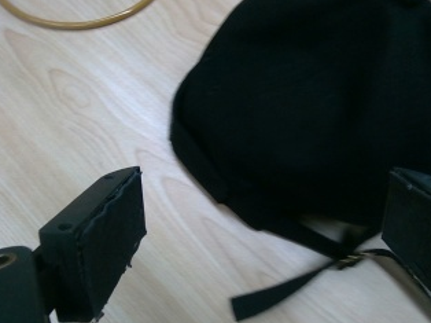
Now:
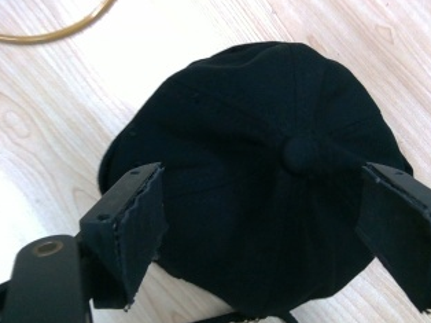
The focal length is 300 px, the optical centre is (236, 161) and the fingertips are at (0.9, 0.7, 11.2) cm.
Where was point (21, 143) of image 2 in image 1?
[81, 112]
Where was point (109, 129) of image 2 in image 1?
[167, 92]
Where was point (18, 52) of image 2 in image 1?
[77, 37]
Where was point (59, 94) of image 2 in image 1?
[117, 66]
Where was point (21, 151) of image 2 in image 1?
[81, 120]
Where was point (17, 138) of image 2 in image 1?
[77, 108]
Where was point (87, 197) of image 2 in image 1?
[150, 156]
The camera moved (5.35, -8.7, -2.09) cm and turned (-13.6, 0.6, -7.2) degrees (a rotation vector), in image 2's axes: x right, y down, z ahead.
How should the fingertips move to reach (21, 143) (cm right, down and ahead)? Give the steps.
In image 1: (81, 112)
Lens distortion: small
Without the rotation = (81, 112) rotated by (13.6, -0.6, 7.2) degrees = (77, 12)
Parallax in y = 12 - 143 = -131 px
Pixels from centre = 12 - 161 = -149 px
Depth = (focal length × move down - pixels from centre × move ahead) / parallax = (300 × (-8.7) - (-149) × (-2.09)) / (-131) = (-2610 - 311.41) / (-131) = -2921.41 / (-131) = 22.3 cm
Right of the camera ≈ -16.2 cm
Down from the camera ≈ -1.4 cm
From the fingertips = (right, down, depth) - fingertips = (-16.2, -1.4, 22.3) - (0.9, 0.7, 11.2) = (-17.1, -2.1, 11.1) cm
Would the fingertips close on that exact spot? no
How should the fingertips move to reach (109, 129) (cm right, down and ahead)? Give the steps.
In image 1: (167, 92)
Lens distortion: small
Without the rotation = (167, 92) rotated by (13.6, -0.6, 7.2) degrees = (172, 1)
Parallax in y = 1 - 129 = -128 px
Pixels from centre = 1 - 161 = -160 px
Depth = (focal length × move down - pixels from centre × move ahead) / parallax = (300 × (-8.7) - (-160) × (-2.09)) / (-128) = (-2610 - 334.4) / (-128) = -2944.4 / (-128) = 23.0 cm
Right of the camera ≈ -9.9 cm
Down from the camera ≈ -2.5 cm
From the fingertips = (right, down, depth) - fingertips = (-9.9, -2.5, 23.0) - (0.9, 0.7, 11.2) = (-10.8, -3.2, 11.8) cm
Would the fingertips close on that exact spot? no
